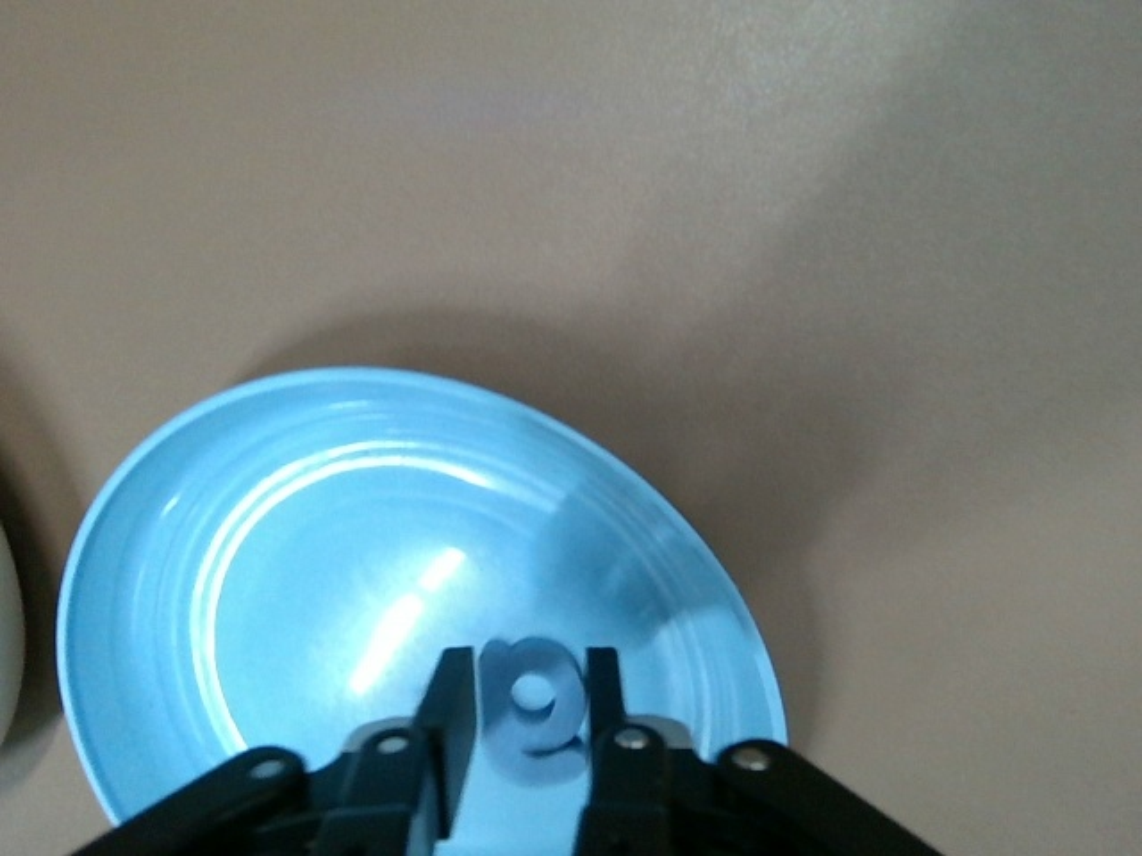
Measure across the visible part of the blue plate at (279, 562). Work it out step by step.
Actual span ~ 18.3 cm
Opposite edges: (65, 577), (763, 645)
Apparent span = sqrt((763 - 65)**2 + (645 - 577)**2) = 701 px
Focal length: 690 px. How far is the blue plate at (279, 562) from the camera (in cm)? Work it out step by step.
Distance = focal length * actual span / apparent span = 690 * 18.3 / 701 = 18.0 cm
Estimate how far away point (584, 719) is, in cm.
15.1
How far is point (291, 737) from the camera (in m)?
0.206
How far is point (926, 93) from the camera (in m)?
0.148
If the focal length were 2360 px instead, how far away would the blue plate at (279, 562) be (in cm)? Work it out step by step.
Distance = focal length * actual span / apparent span = 2360 * 18.3 / 701 = 61.6 cm
